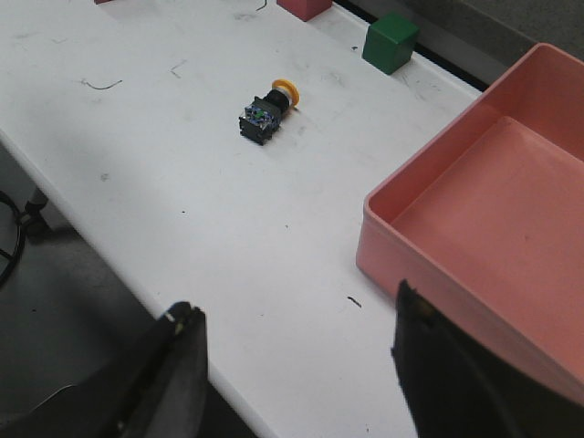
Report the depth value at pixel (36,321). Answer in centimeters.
109.7 cm.
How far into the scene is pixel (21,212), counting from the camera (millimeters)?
1240 mm.
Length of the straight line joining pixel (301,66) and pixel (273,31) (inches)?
3.1 in.
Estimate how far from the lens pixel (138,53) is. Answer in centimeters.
58.7 cm.
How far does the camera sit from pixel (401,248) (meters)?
0.355 m.
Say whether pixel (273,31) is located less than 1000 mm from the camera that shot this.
Yes.
